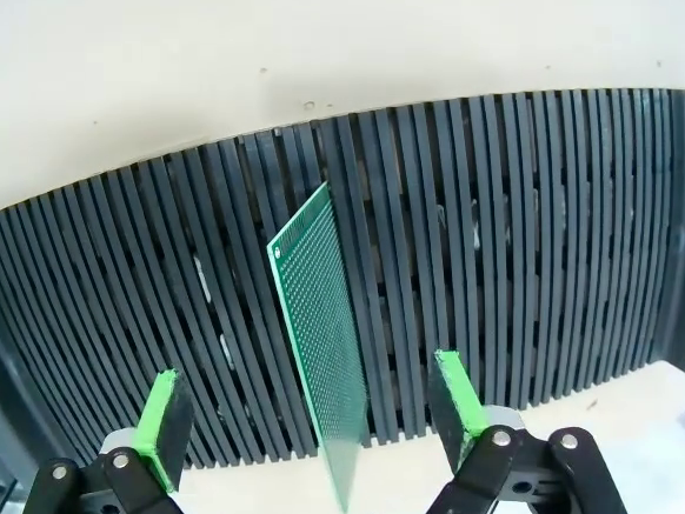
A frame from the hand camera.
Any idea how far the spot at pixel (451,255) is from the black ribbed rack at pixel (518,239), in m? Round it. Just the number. 0.03
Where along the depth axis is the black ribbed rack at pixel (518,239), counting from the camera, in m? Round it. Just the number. 0.19
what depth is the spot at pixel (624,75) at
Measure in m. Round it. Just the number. 0.18
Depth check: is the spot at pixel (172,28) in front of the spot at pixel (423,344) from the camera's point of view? Yes.
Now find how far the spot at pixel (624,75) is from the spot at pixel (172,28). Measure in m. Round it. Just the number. 0.23
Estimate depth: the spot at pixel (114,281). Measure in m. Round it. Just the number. 0.18
